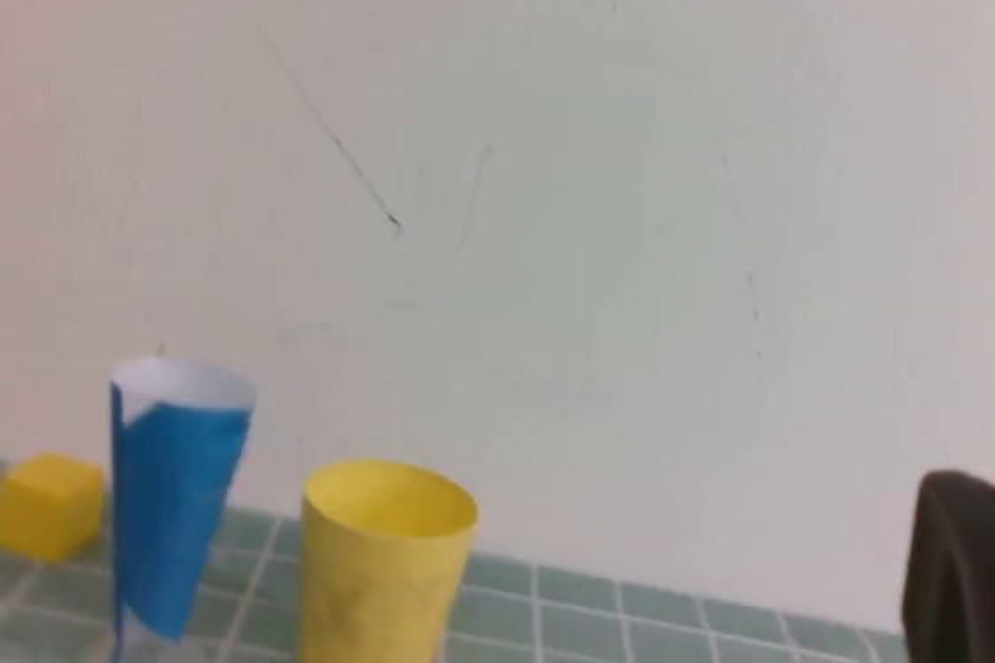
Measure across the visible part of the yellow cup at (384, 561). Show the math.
True size ≈ 7.4 cm
Edge pixels: (300, 560), (467, 563)
Size in the image = sqrt((467 - 300)^2 + (563 - 560)^2) = 167 px
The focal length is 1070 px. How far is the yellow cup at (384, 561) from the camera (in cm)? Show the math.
Depth = focal length * true size / size in the image = 1070 * 7.4 / 167 = 47.4 cm
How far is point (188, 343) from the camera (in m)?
0.61
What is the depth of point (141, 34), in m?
0.57
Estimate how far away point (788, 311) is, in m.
0.63
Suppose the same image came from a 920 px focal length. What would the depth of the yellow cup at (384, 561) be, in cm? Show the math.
Depth = focal length * true size / size in the image = 920 * 7.4 / 167 = 40.8 cm
